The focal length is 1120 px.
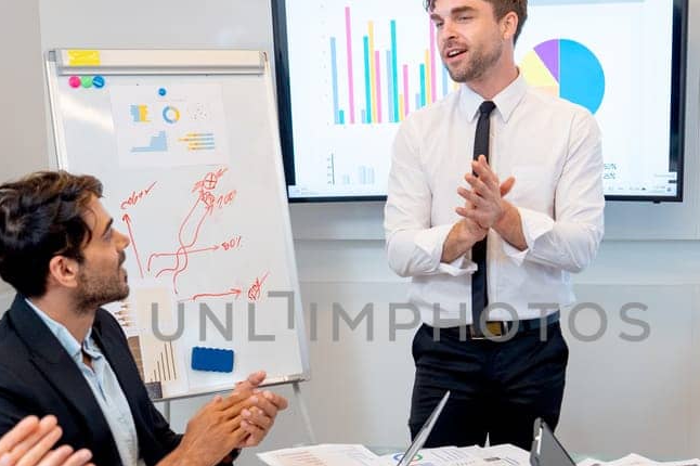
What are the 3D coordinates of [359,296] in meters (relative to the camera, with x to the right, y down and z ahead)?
(0.03, 0.23, 3.97)

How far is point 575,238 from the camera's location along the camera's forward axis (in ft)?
9.59

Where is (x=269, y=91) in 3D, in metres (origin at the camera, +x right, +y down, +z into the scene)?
(-0.25, -0.44, 3.61)

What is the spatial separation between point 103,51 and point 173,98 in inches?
9.6

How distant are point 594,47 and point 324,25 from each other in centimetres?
88

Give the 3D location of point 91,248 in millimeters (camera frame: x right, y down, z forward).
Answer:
(-496, 33, 2192)

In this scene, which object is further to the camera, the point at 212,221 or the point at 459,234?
the point at 212,221

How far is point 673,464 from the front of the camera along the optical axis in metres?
2.20

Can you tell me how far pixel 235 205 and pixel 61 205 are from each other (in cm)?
133

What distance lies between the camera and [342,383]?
399 cm

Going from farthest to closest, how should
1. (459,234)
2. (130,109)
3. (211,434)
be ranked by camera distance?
(130,109)
(459,234)
(211,434)

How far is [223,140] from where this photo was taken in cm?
351

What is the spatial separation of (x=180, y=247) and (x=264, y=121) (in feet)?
1.61

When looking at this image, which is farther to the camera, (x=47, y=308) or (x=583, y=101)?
(x=583, y=101)

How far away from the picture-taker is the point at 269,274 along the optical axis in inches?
139

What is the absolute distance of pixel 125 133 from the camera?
11.2 ft

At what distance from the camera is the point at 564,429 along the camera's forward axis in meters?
3.87

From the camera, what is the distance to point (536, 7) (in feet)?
11.8

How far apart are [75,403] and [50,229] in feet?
1.10

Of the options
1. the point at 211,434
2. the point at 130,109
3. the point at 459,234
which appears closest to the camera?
the point at 211,434

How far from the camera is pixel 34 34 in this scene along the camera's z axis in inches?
159

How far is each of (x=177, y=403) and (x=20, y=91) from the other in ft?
3.88

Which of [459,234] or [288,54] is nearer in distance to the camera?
[459,234]
